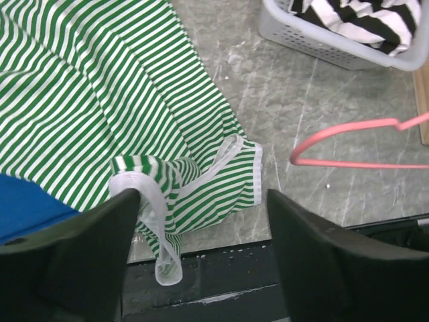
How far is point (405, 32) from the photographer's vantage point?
1.091 feet

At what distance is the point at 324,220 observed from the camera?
0.319 ft

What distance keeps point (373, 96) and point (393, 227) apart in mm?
241

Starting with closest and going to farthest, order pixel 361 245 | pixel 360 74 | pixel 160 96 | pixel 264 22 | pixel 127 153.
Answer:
pixel 361 245 < pixel 127 153 < pixel 160 96 < pixel 264 22 < pixel 360 74

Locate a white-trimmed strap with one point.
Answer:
(150,208)

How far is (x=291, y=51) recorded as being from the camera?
0.44 meters

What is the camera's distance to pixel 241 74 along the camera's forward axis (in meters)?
0.41

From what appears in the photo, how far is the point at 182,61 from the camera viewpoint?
0.38 m

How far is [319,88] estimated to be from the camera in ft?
1.47

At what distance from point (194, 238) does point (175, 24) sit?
30.1 centimetres

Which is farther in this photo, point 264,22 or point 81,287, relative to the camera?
point 264,22

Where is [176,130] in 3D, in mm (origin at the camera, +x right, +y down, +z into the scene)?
(-49, -43, 350)

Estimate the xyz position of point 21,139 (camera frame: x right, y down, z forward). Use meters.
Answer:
(-0.217, -0.026, 0.292)

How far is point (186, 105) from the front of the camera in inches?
14.75

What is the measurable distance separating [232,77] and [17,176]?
1.026 feet

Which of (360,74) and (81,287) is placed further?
(360,74)

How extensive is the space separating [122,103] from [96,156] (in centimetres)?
7.2

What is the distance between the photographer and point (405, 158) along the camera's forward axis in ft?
1.61
